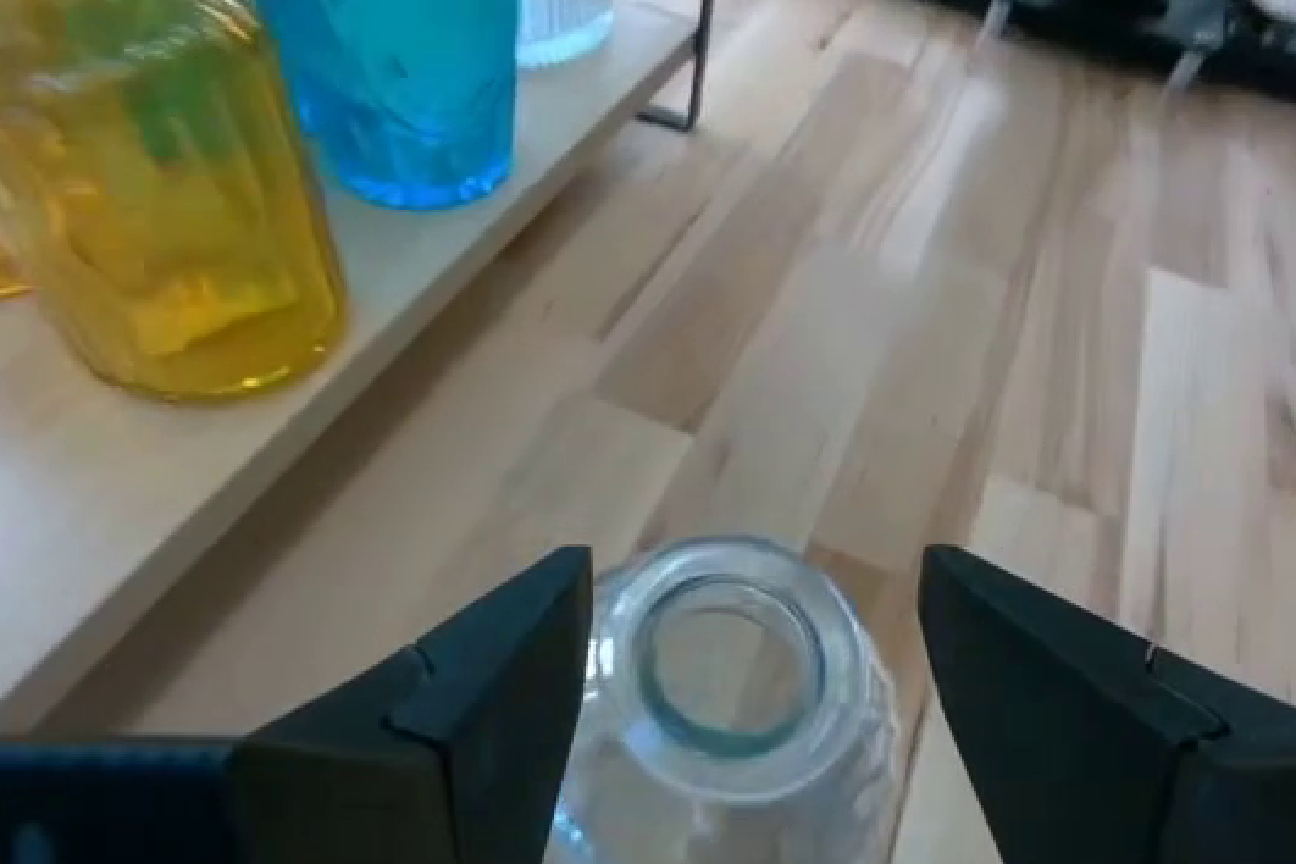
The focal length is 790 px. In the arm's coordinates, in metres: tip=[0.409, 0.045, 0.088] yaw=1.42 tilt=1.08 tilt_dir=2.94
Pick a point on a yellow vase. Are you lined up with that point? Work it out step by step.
Yellow vase: pixel (108, 123)
Where the gripper would land, going straight down: (699, 805)
Error right in the image ≈ -0.113 m
Error up in the image ≈ 0.071 m
Image right, in the arm's axes = (cos(yaw), sin(yaw)) = (cos(1.42), sin(1.42)) = (0.150, 0.989)
Image up, in the arm's axes = (-sin(yaw), cos(yaw)) = (-0.989, 0.150)
Move = error right * image right + error up * image up = -0.113 * (0.150, 0.989) + 0.071 * (-0.989, 0.150) = (-0.087, -0.101) m
Target = tip + move = (0.409, 0.045) + (-0.087, -0.101) = (0.322, -0.056) m
Length of the move = sqrt((-0.087)^2 + (-0.101)^2) = 0.133 m
Lined up (within 0.02 m)? 0.133 >= 0.02, so no
